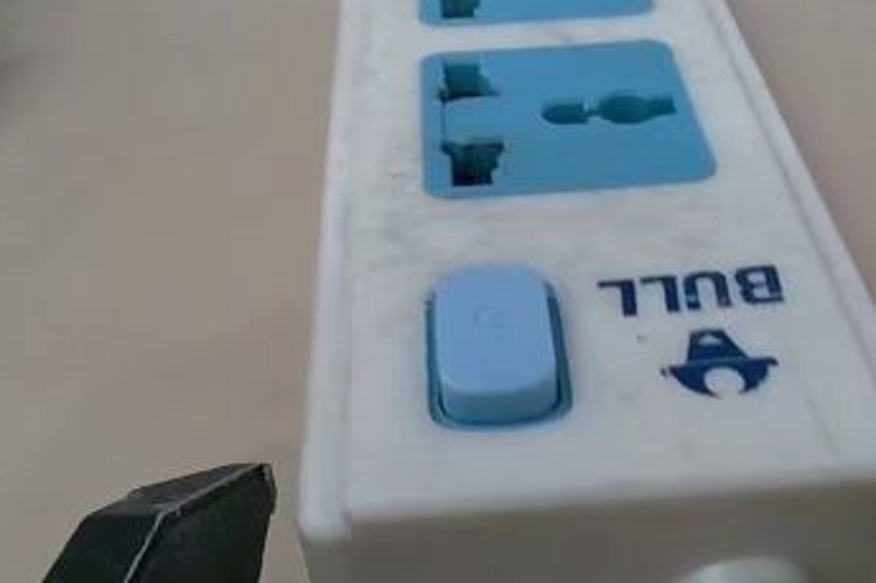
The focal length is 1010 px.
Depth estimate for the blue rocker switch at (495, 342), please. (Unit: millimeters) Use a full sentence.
The blue rocker switch at (495, 342) is at a depth of 89 mm.
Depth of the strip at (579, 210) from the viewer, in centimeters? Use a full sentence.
The z-distance from the camera to the strip at (579, 210) is 10.6 cm.
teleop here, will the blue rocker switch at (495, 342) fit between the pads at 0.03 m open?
yes
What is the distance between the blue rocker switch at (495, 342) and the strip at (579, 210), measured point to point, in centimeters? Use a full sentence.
The 3D distance between the blue rocker switch at (495, 342) and the strip at (579, 210) comes to 2.4 cm.
